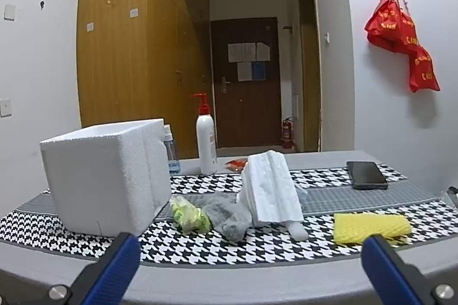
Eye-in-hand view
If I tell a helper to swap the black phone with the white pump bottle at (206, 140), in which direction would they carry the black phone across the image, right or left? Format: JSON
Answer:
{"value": "left"}
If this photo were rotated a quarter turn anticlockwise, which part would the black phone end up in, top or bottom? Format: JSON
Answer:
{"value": "top"}
